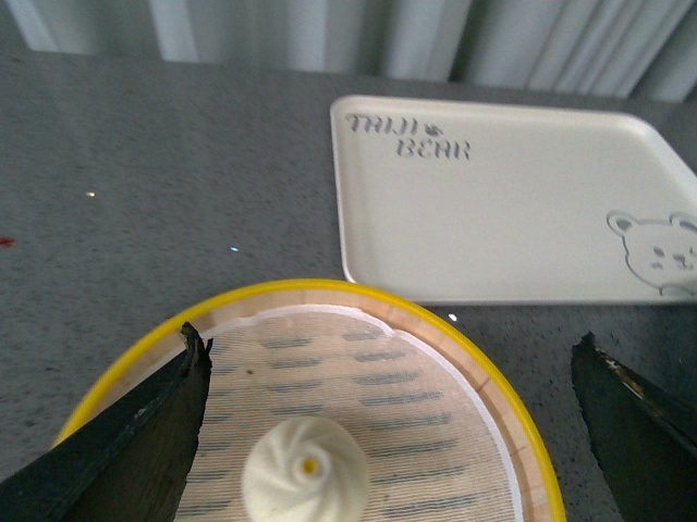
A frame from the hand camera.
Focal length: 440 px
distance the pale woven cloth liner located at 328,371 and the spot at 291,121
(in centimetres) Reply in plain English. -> 30.6 cm
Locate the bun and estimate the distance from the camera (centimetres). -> 306,473, 19.0 cm
